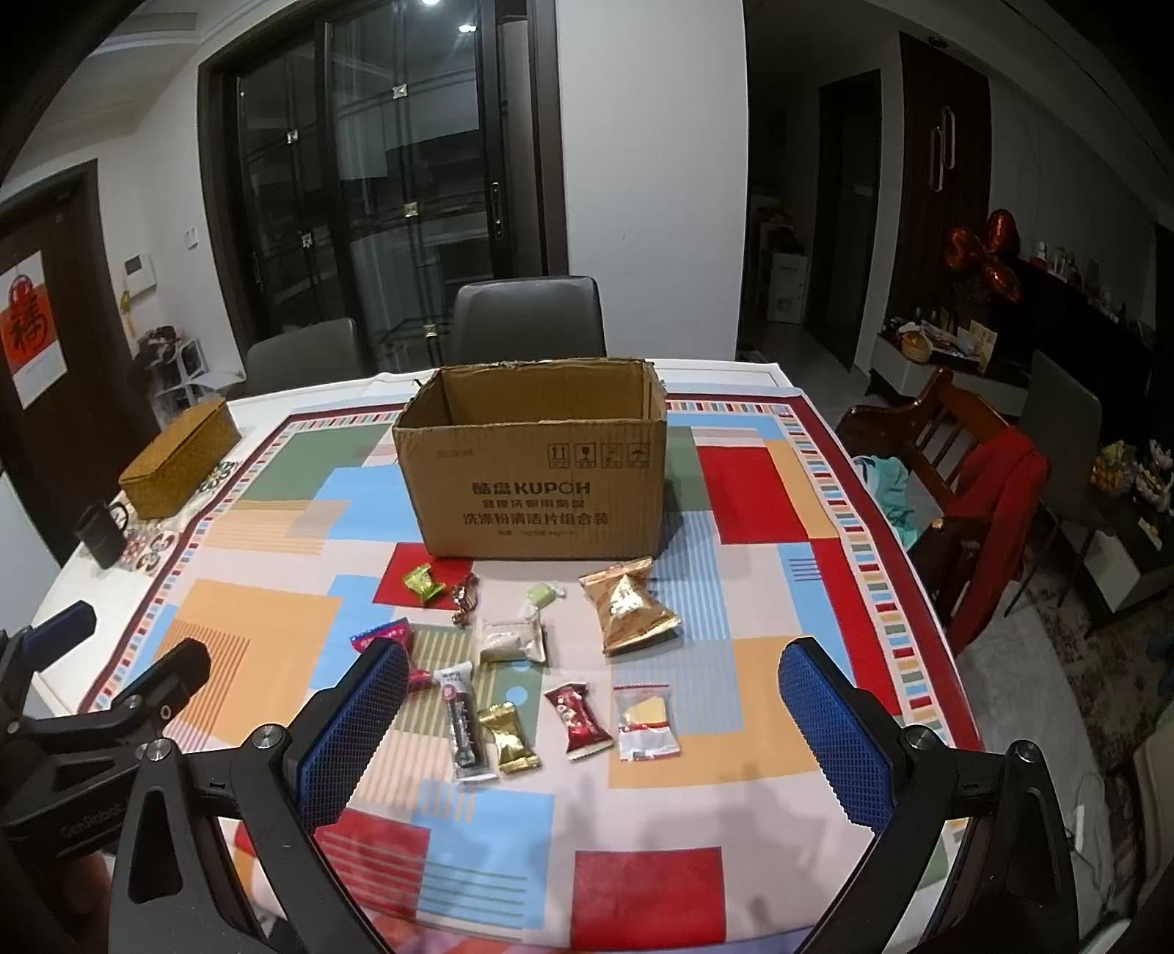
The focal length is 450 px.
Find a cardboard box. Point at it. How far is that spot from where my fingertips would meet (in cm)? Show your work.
Where the fingertips would meet: at (597, 630), depth ~ 12.9 cm
Cardboard box: at (544, 459), depth ~ 36.5 cm
Forward = object depth - fingertip depth = 36.5 - 12.9 = 23.6 cm
Right of the fingertips ~ -4.1 cm
Down from the fingertips ~ -7.4 cm
Distance = sqrt(forward**2 + right**2 + down**2) = sqrt(23.6**2 + (-4.1)**2 + (-7.4)**2) = 25.1 cm
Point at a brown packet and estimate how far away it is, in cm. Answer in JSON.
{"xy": [633, 617], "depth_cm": 35.8}
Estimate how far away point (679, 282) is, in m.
1.39
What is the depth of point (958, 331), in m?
1.82
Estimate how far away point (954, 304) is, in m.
1.83
